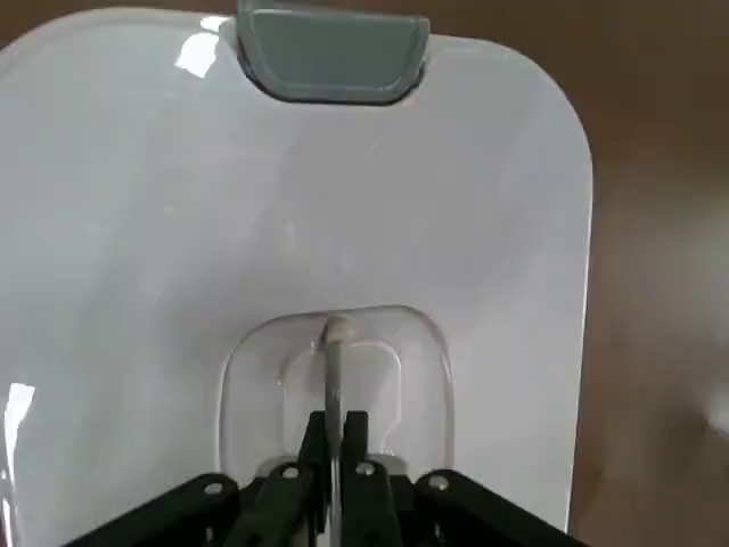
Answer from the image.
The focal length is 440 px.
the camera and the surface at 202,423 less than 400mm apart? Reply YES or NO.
YES
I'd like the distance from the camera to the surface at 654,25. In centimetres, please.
36.8cm
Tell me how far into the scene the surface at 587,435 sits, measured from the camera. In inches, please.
16.8in
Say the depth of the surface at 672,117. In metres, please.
0.392m
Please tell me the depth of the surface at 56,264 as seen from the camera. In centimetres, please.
14.0cm
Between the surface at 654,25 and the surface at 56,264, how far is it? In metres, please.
0.460m
